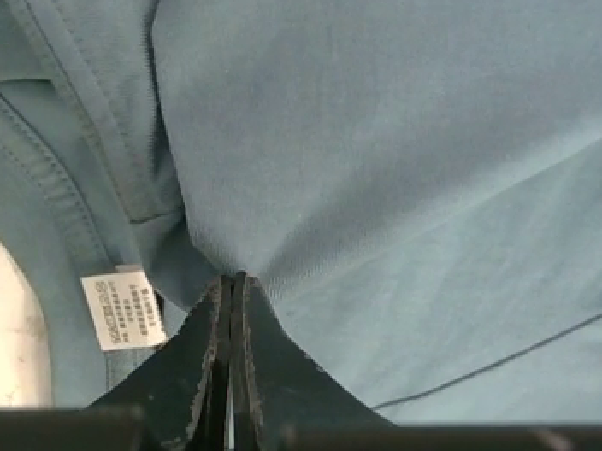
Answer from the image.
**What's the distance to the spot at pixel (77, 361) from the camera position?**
20.7 centimetres

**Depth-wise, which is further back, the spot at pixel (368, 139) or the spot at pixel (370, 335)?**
The spot at pixel (370, 335)

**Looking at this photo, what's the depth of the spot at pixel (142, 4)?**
16.6 centimetres

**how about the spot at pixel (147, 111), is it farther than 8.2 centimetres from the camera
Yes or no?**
Yes

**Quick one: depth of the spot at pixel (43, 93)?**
18.4 centimetres

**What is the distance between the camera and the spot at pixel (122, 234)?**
19.9 centimetres

